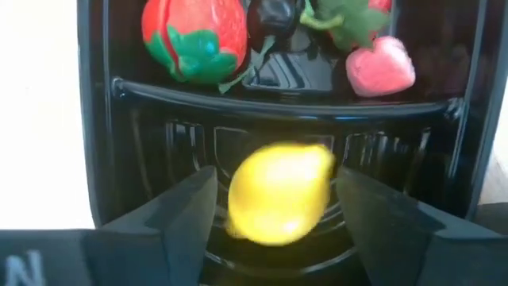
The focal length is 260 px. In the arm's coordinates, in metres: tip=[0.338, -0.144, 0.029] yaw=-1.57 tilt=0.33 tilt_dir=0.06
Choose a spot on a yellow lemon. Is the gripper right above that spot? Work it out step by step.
Yellow lemon: pixel (279, 202)
Spot straight below the gripper: (279, 187)
Offset right in the image ≈ 0.000 m
Offset up in the image ≈ -0.005 m
Image right, in the arm's axes = (cos(yaw), sin(yaw)) = (cos(-1.57), sin(-1.57)) = (0.001, -1.000)
Image up, in the arm's axes = (-sin(yaw), cos(yaw)) = (1.000, 0.001)
Move = offset right · image right + offset up · image up = 0.000 · (0.001, -1.000) + (-0.005) · (1.000, 0.001) = (-0.005, 0.000) m
New position = tip + move = (0.338, -0.144) + (-0.005, 0.000) = (0.333, -0.144) m
Length of the move = √((-0.005)² + 0.000²) = 0.005 m
Lined up (within 0.02 m)? 0.005 < 0.02, so yes
